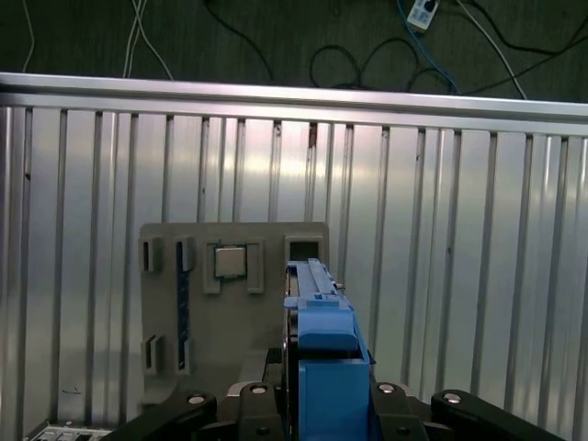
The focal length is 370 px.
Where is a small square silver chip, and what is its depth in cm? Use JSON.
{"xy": [230, 262], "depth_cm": 39.1}
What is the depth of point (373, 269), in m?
0.412
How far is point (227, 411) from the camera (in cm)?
11.0
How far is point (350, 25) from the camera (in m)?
1.223
